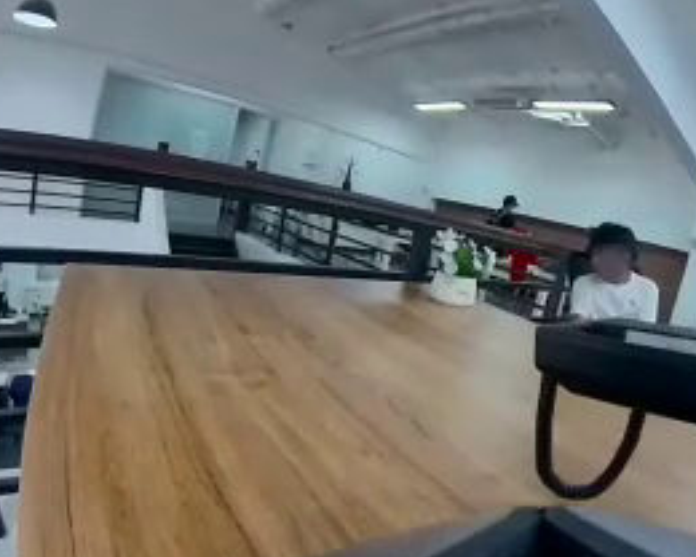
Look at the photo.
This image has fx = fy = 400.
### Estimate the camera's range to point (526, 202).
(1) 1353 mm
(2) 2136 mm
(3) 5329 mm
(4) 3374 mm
(3)

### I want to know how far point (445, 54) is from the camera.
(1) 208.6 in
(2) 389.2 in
(1)

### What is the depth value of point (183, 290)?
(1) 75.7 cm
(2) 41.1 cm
(1)

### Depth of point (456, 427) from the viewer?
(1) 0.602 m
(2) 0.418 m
(2)

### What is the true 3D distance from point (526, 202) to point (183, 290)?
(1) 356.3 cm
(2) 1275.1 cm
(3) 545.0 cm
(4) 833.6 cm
(3)

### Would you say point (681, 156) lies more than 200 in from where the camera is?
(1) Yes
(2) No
(2)

